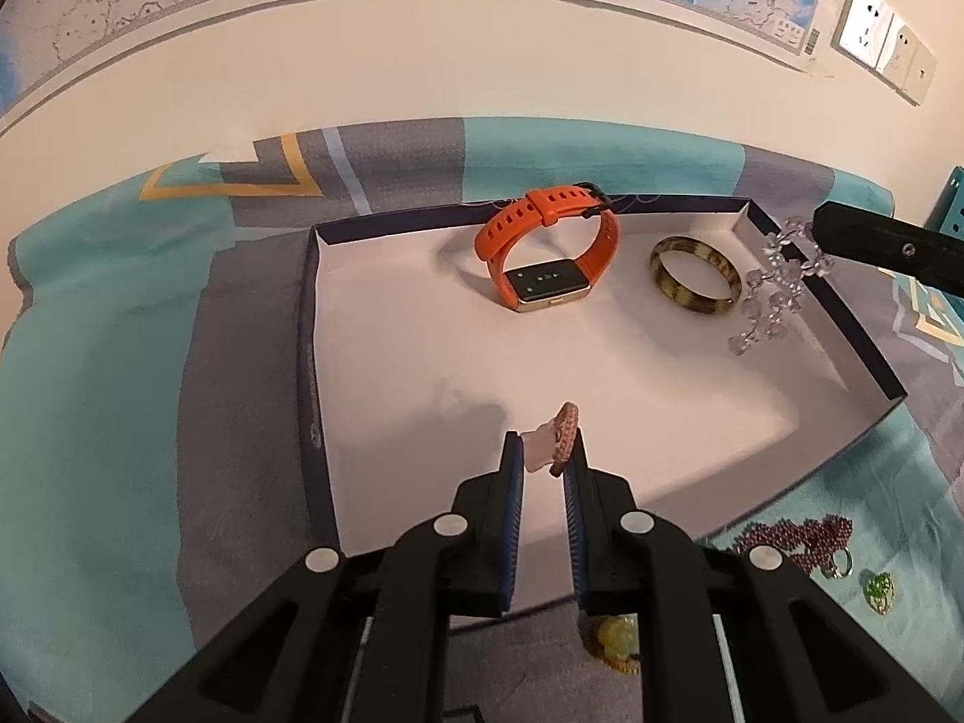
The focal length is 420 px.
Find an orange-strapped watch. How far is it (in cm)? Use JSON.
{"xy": [553, 282], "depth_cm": 21.2}
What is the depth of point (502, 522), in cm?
8.3
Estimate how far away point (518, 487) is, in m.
0.10
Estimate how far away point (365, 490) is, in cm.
14.0
